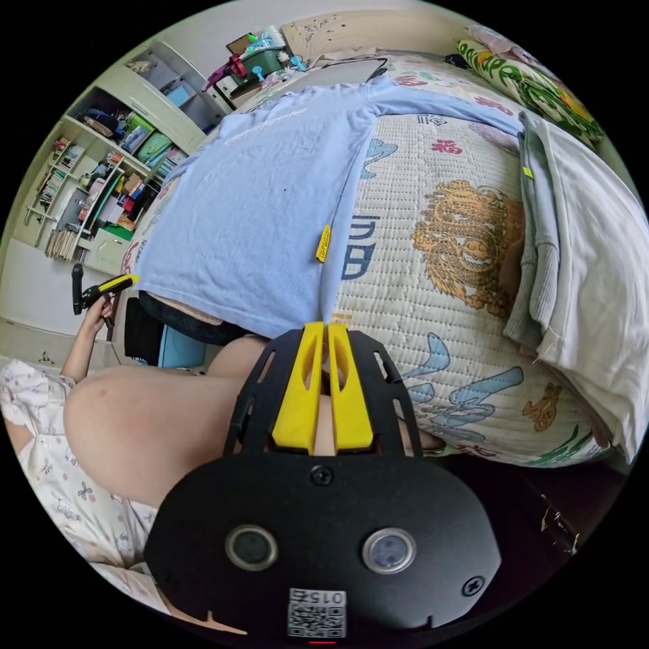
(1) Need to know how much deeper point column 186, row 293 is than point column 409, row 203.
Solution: 17.5 centimetres.
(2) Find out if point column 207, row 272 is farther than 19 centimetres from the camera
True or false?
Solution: True.
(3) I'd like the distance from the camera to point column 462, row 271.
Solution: 29.0 centimetres.
